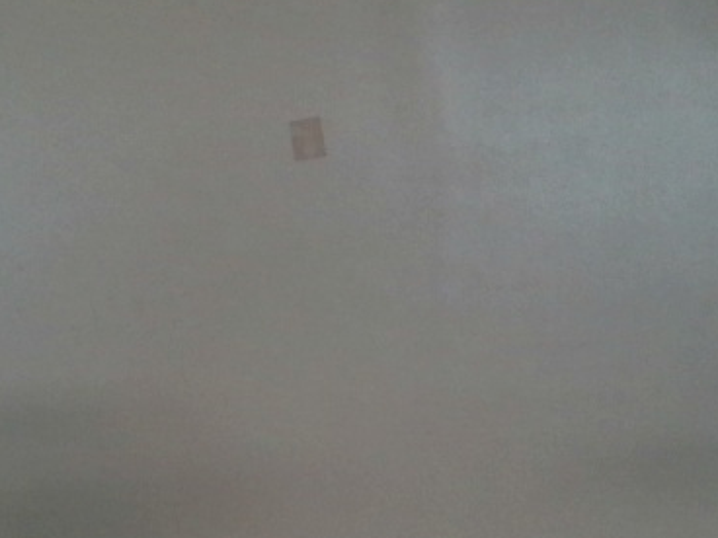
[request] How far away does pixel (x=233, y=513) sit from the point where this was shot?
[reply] 55.8 centimetres
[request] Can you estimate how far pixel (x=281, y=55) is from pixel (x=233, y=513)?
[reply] 34.2 centimetres
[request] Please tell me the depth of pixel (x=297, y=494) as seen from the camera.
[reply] 56.2 centimetres
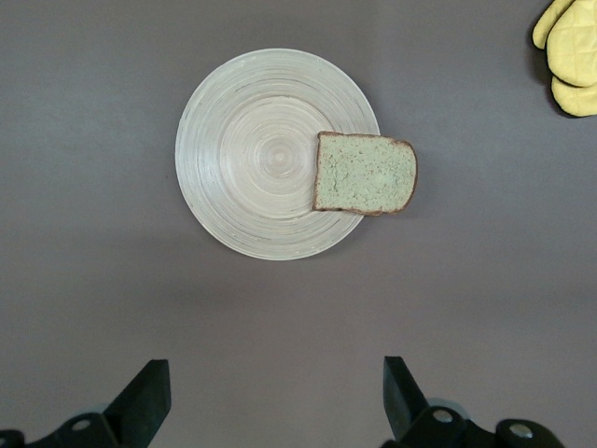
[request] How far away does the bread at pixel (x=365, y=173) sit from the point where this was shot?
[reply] 50.5 centimetres
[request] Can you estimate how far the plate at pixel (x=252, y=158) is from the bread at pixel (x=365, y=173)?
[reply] 17.2 centimetres
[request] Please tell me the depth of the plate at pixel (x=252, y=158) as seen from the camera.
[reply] 55.0 centimetres
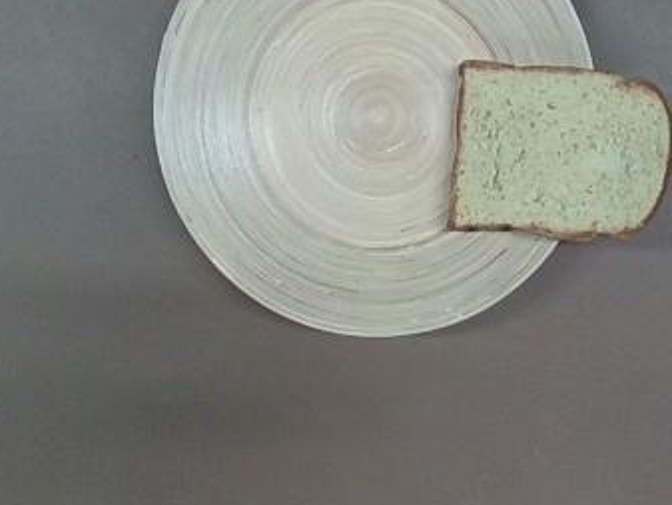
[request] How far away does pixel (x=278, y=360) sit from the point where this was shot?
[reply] 59.0 centimetres
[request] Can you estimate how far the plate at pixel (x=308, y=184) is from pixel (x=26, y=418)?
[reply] 28.7 centimetres
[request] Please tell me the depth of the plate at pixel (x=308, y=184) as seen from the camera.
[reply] 56.1 centimetres
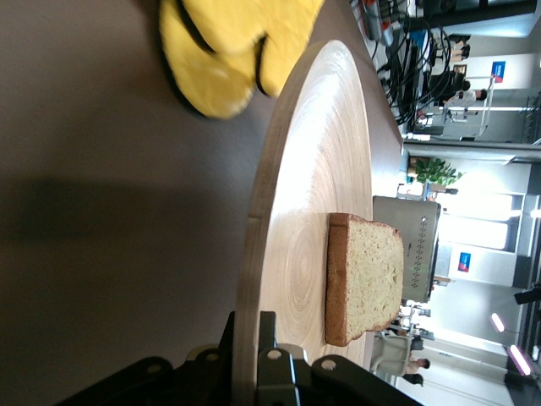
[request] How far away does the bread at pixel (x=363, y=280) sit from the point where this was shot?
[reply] 29.8 centimetres
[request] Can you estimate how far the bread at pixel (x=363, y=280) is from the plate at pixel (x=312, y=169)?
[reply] 12.3 centimetres
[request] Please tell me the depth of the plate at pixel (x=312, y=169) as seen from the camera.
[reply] 23.9 centimetres
